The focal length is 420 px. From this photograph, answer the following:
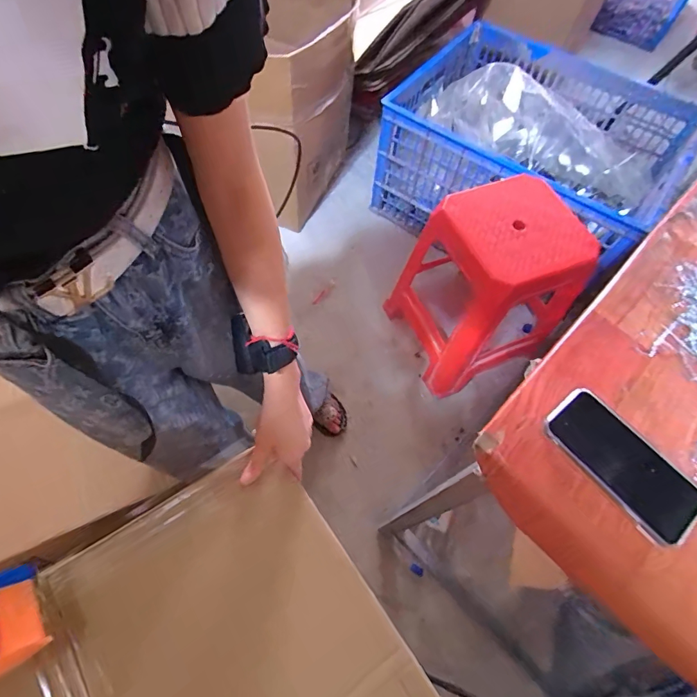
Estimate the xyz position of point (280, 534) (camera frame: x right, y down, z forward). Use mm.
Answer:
(-77, 207, 459)

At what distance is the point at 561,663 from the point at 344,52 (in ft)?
5.777

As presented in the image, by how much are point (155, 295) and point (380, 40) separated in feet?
4.855

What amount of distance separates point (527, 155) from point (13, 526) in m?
1.667

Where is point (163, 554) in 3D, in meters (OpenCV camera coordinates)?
(-0.207, 0.229, 0.453)

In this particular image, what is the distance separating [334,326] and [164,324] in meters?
1.045

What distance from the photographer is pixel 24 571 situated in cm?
37.0

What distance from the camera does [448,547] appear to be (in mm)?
1014

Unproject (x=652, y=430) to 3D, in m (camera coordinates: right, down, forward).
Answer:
(0.320, 0.086, 0.460)

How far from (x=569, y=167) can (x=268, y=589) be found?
1564mm

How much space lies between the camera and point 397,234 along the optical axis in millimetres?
1516

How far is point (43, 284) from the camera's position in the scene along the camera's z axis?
29.5 cm

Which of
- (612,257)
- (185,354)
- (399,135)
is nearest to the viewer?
(185,354)

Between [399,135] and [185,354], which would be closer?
[185,354]

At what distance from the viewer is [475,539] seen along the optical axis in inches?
38.08

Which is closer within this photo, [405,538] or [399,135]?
[405,538]

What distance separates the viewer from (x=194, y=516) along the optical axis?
18.55 inches

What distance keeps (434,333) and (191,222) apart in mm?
913

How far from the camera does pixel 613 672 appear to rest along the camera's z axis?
0.915m

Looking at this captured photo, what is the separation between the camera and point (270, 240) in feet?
1.229

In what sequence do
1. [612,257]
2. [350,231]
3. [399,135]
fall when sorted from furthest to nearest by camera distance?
[350,231] > [399,135] > [612,257]

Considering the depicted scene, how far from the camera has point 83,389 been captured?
0.393 meters

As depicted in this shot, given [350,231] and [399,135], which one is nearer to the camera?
[399,135]
